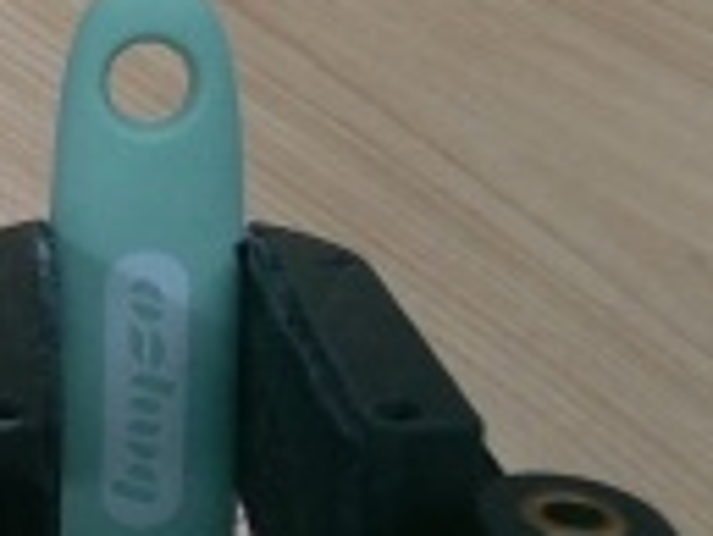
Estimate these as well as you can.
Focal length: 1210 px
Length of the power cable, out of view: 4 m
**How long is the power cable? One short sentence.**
The power cable is 4 m long.

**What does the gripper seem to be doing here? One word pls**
Grasping

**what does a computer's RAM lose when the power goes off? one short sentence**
It loses the data it was holding, since ordinary RAM is volatile.

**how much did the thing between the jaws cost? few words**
Can't tell from the photo

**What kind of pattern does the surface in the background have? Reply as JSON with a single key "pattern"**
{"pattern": "wood grain"}

**Estimate, in the real 3D scene, the distance from the point at (x=516, y=444) to the point at (x=478, y=234). Report lengths in centimeters. Number only.**
4.2

**Estimate how far the mint-green spatula at pixel (x=146, y=417) lies from the point at (x=561, y=505) in the physical scene. Report lengths in centimeters. Number only.**
3.8

